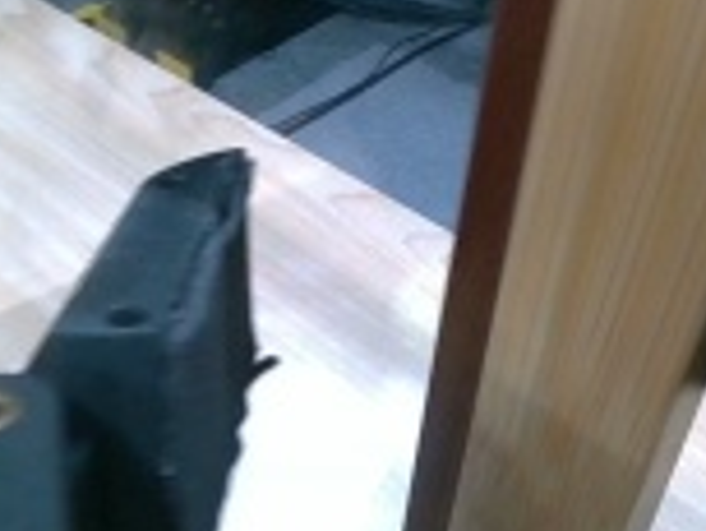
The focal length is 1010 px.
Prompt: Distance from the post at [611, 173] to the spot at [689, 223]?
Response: Roughly 0.7 centimetres in a straight line.

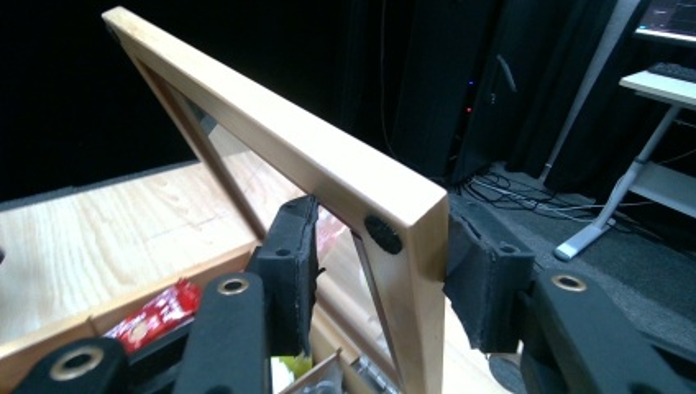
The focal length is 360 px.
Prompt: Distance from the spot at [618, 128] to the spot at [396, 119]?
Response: Roughly 101.1 centimetres in a straight line.

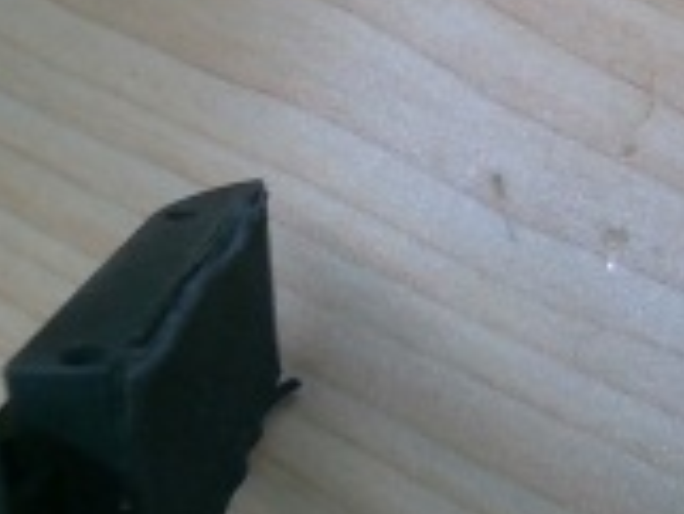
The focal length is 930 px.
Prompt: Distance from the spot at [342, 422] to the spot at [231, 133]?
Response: Roughly 4.1 centimetres in a straight line.

